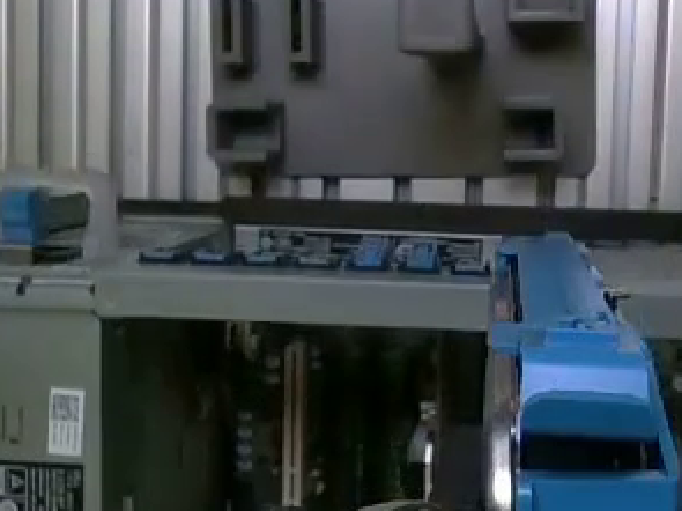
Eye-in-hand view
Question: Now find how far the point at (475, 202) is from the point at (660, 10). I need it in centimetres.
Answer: 14.5 centimetres

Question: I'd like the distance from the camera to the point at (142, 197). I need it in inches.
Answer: 20.7 inches

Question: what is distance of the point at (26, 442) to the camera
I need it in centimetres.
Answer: 37.2 centimetres

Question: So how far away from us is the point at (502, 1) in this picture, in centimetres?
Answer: 47.4 centimetres

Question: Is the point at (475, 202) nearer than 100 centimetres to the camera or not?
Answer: yes

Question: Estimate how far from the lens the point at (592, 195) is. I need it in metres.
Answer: 0.484 metres

